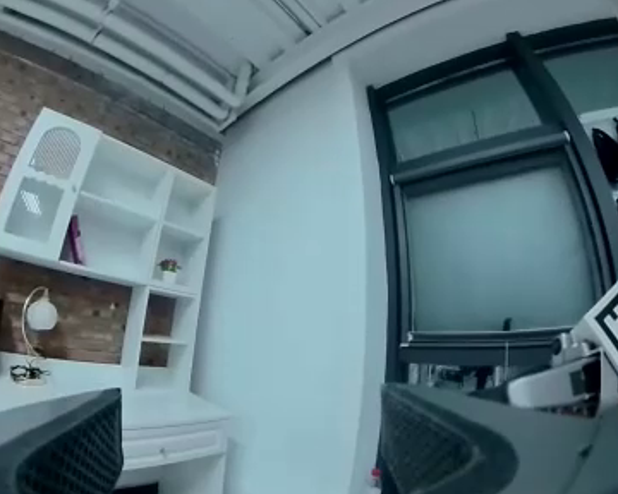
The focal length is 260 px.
How much distance lies between pixel column 227, row 191 and pixel column 59, row 282, point to point (meters)? Approx. 1.182 m.
Tell me the distance from the viewpoint to pixel column 412, row 179. I need it in meters. Approx. 1.270 m.
Estimate how far from the lens pixel column 194, row 134 is. I need it in meters. Approx. 1.775 m.
